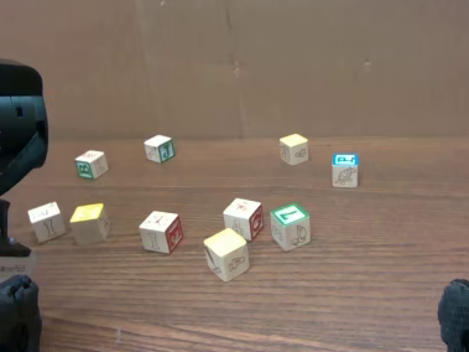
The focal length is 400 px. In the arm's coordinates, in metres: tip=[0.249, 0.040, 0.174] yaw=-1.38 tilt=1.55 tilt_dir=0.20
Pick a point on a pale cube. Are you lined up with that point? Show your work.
Pale cube: pixel (160, 227)
Going straight down, the gripper lands: below the picture
Error right in the picture ≈ -0.106 m
Error up in the picture ≈ 0.256 m
Picture right, in the arm's axes = (cos(yaw), sin(yaw)) = (cos(-1.38), sin(-1.38)) = (0.190, -0.982)
Picture up, in the arm's axes = (-sin(yaw), cos(yaw)) = (0.982, 0.190)
Move = error right × picture right + error up × picture up = -0.106 × (0.190, -0.982) + 0.256 × (0.982, 0.190) = (0.231, 0.153) m
New position = tip + move = (0.249, 0.040) + (0.231, 0.153) = (0.480, 0.193) m
Distance to move = √(0.231² + 0.153²) = 0.277 m
Lined up (within 0.02 m)? 0.277 ≥ 0.02, so no
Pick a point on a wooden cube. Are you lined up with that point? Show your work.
Wooden cube: pixel (225, 244)
Going straight down, the gripper lands: below the picture
Error right in the picture ≈ -0.038 m
Error up in the picture ≈ 0.219 m
Picture right, in the arm's axes = (cos(yaw), sin(yaw)) = (cos(-1.38), sin(-1.38)) = (0.190, -0.982)
Picture up, in the arm's axes = (-sin(yaw), cos(yaw)) = (0.982, 0.190)
Move = error right × picture right + error up × picture up = -0.038 × (0.190, -0.982) + 0.219 × (0.982, 0.190) = (0.208, 0.079) m
New position = tip + move = (0.249, 0.040) + (0.208, 0.079) = (0.457, 0.119) m
Distance to move = √(0.208² + 0.079²) = 0.222 m
Lined up (within 0.02 m)? 0.222 ≥ 0.02, so no
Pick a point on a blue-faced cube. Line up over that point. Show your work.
Blue-faced cube: pixel (344, 160)
Going straight down, the gripper lands: below the picture
Error right in the picture ≈ 0.097 m
Error up in the picture ≈ 0.358 m
Picture right, in the arm's axes = (cos(yaw), sin(yaw)) = (cos(-1.38), sin(-1.38)) = (0.190, -0.982)
Picture up, in the arm's axes = (-sin(yaw), cos(yaw)) = (0.982, 0.190)
Move = error right × picture right + error up × picture up = 0.097 × (0.190, -0.982) + 0.358 × (0.982, 0.190) = (0.370, -0.027) m
New position = tip + move = (0.249, 0.040) + (0.370, -0.027) = (0.619, 0.013) m
Distance to move = √(0.370² + (-0.027)²) = 0.371 m
Lined up to begin with (within 0.02 m)? 0.371 ≥ 0.02, so no
